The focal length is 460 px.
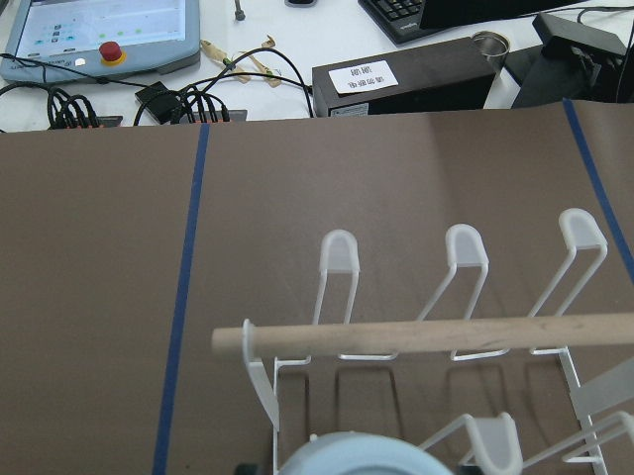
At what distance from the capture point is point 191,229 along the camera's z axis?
436 mm

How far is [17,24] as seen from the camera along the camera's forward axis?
2.398 ft

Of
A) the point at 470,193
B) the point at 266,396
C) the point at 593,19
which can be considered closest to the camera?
the point at 266,396

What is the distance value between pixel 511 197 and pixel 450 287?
0.12 metres

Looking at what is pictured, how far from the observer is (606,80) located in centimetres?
62.0

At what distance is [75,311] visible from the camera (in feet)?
1.29

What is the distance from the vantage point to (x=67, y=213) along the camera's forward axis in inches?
17.64

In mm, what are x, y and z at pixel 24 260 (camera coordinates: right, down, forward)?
(-271, 23, 421)

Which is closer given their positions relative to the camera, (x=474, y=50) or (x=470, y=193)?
(x=470, y=193)

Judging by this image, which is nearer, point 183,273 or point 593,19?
point 183,273

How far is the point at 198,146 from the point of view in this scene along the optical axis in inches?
19.23

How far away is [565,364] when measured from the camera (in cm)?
35.7

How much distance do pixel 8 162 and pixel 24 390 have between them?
25.3 cm

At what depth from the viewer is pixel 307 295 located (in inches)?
15.61

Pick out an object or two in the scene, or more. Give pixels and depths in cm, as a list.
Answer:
- peg (426, 335): 19.6 cm

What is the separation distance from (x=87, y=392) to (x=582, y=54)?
0.71 metres

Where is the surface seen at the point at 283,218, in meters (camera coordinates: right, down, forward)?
(-0.033, -0.017, 0.439)

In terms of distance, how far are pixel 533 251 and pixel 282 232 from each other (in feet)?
0.75
